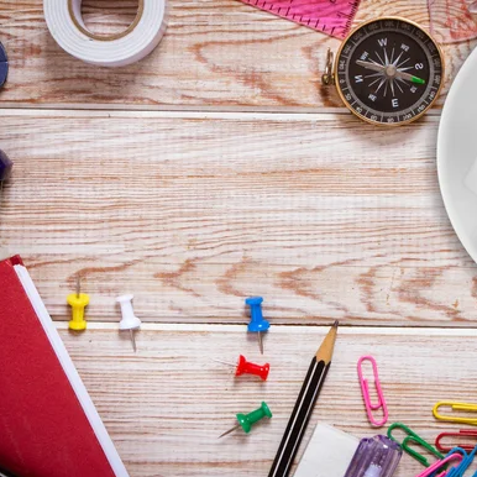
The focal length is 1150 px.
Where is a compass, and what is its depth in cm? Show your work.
Location: (387, 71)
Opposite edges: (323, 75), (443, 69)
Size in pixels = √((443 − 323)² + (75 − 69)²) = 120 px
Actual size ≈ 4.8 cm
Depth = focal length × actual size ÷ size in pixels = 1150 × 4.8 ÷ 120 = 46.0 cm
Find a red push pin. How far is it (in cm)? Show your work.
Location: (247, 367)
Opposite edges: (213, 360), (267, 372)
Size in pixels = √((267 − 213)² + (372 − 360)²) = 55 px
Actual size ≈ 2.3 cm
Depth = focal length × actual size ÷ size in pixels = 1150 × 2.3 ÷ 55 = 48.1 cm
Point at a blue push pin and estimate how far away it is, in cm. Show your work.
Location: (257, 319)
Opposite edges: (253, 297), (262, 354)
Size in pixels = √((262 − 253)² + (354 − 297)²) = 58 px
Actual size ≈ 2.3 cm
Depth = focal length × actual size ÷ size in pixels = 1150 × 2.3 ÷ 58 = 45.6 cm
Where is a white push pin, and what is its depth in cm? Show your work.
Location: (129, 318)
Opposite edges: (124, 295), (136, 351)
Size in pixels = √((136 − 124)² + (351 − 295)²) = 57 px
Actual size ≈ 2.3 cm
Depth = focal length × actual size ÷ size in pixels = 1150 × 2.3 ÷ 57 = 46.4 cm
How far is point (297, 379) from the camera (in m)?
0.47
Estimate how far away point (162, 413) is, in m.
0.47
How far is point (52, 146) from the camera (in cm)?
47.0
